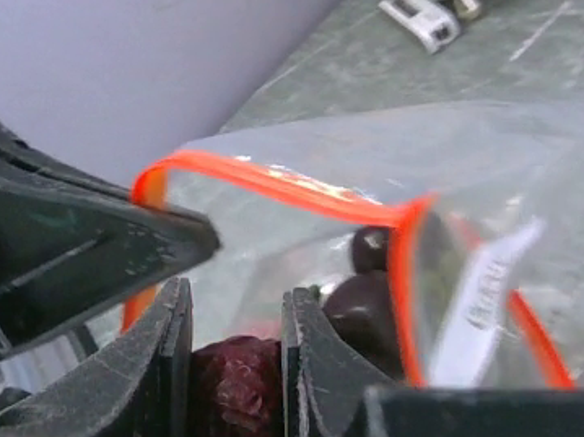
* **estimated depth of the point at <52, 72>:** 68.1 centimetres
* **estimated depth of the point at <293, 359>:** 11.0 centimetres
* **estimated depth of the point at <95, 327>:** 69.3 centimetres
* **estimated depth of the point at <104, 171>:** 76.1 centimetres
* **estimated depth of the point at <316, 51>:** 76.7 centimetres
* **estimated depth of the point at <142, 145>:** 77.4 centimetres
